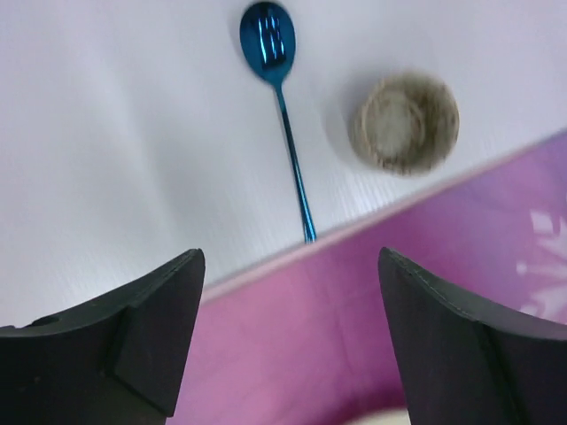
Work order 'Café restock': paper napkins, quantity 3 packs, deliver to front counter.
Report the point-to-point distance between the blue spoon at (282, 115) and the small beige cup at (405, 122). Answer in centimeters. Tell me briefly. 9.4 centimetres
How far off is pixel (412, 251) from whoever took this picture (centimeters)? Tell me briefly. The depth is 28.1 centimetres.
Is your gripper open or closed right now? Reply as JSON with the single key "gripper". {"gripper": "open"}
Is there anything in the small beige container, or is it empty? It looks empty.
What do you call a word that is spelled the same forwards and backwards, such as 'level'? A word that reads the same in both directions is called a palindrome.
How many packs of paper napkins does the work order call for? The work order calls for 3 packs of paper napkins.
how far away is the small beige cup at (405, 122) from the camera in this shot
Answer in centimeters. Tell me briefly. I'd say 26.3 centimetres.
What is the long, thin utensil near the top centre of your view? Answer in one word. Spoon
